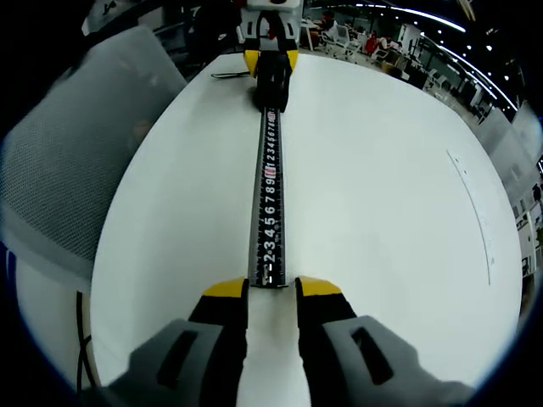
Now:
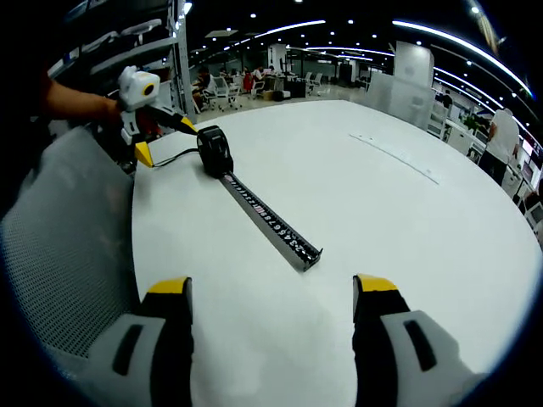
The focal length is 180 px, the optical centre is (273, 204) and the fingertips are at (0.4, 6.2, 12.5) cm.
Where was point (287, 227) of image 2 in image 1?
[280, 219]
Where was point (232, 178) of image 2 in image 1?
[274, 118]
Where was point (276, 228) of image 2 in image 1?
[267, 211]
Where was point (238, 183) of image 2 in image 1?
[277, 128]
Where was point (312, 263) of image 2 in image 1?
[270, 287]
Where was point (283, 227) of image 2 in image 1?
[277, 216]
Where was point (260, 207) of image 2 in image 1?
[275, 170]
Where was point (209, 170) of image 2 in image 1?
[255, 99]
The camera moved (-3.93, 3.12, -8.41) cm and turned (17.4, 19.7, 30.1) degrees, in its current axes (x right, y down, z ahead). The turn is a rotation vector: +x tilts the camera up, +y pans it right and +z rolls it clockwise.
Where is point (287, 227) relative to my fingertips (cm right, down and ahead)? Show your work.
In image 1: (280, 219)
Lens distortion: small
Corrected for the turn = (280, 219) rotated by (-17.4, -19.7, -30.1) degrees = (240, 288)
Parallax in y = 288 - 227 = 61 px
Pixels from centre = 288 - 204 = 84 px
Depth = (focal length · move down - pixels from centre · move ahead) / parallax = (180 · 3.12 - 84 · (-8.41)) / 61 = (561.6 - (-706.44)) / 61 = 1268.04 / 61 = 20.8 cm
Right of the camera = (x - centre x) · depth / focal length = (287 - 273) · 20.8 / 180 = 1.6 cm
Down from the camera = (y - centre y) · depth / focal length = (227 - 204) · 20.8 / 180 = 2.7 cm
From the fingertips = (right, down, depth) - fingertips = (1.6, 2.7, 20.8) - (0.4, 6.2, 12.5) = (1.2, -3.5, 8.3) cm
If I closed now, would that point be between the fingertips? no
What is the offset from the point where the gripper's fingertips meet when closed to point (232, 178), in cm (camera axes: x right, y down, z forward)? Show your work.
In image 1: (274, 118)
Lens distortion: small
Corrected for the turn = (274, 118) rotated by (-17.4, -19.7, -30.1) degrees = (184, 199)
Parallax in x = 184 - 232 = -48 px
Pixels from centre = 184 - 273 = -89 px
Depth = (focal length · move right - pixels from centre · move ahead) / parallax = (180 · (-3.93) - (-89) · (-8.41)) / (-48) = (-707.4 - 748.49) / (-48) = -1455.89 / (-48) = 30.3 cm
Right of the camera ≈ -7.3 cm
Down from the camera ≈ -4.5 cm
From the fingertips = (right, down, depth) - fingertips = (-7.3, -4.5, 30.3) - (0.4, 6.2, 12.5) = (-7.7, -10.7, 17.8) cm
If I closed now, would that point be between the fingertips? no
